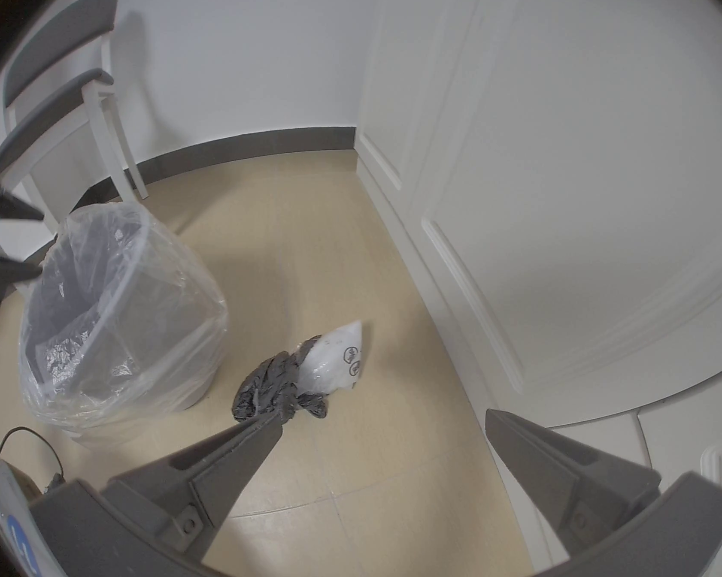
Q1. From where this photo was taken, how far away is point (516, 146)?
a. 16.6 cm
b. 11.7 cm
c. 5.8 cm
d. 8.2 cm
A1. a

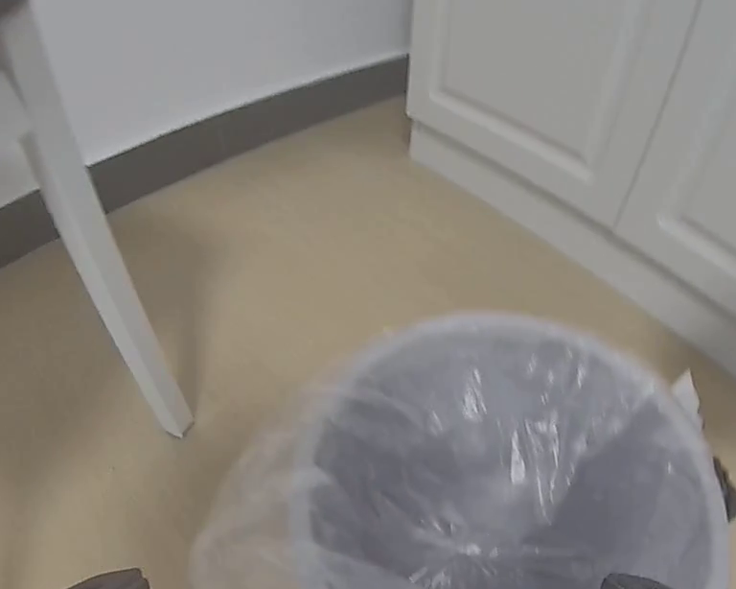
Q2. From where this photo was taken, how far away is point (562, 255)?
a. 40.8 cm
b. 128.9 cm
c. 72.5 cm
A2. c

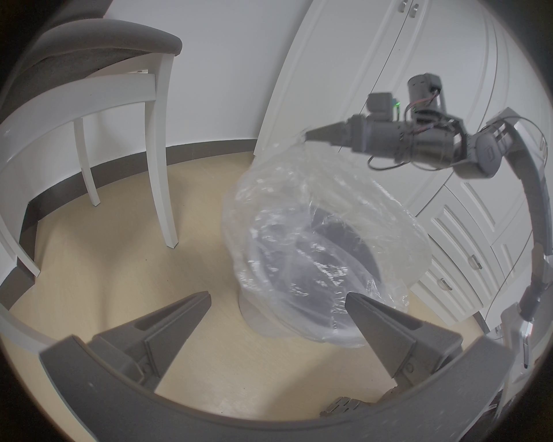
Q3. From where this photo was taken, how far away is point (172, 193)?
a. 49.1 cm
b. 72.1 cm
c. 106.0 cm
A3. a

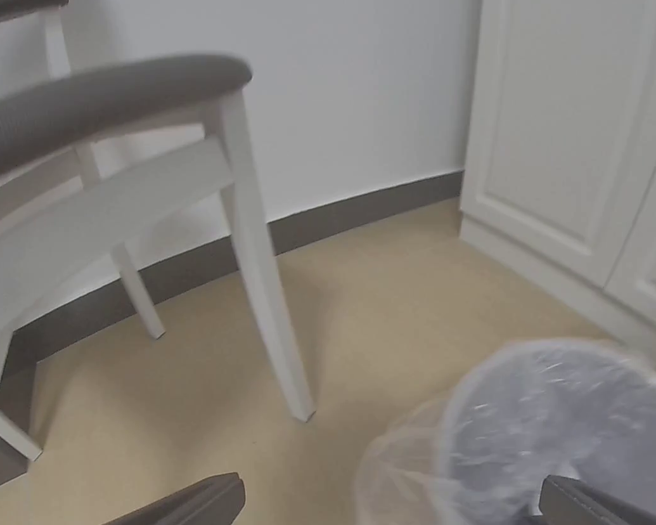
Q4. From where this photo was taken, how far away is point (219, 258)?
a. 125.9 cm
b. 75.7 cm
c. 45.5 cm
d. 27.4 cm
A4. b

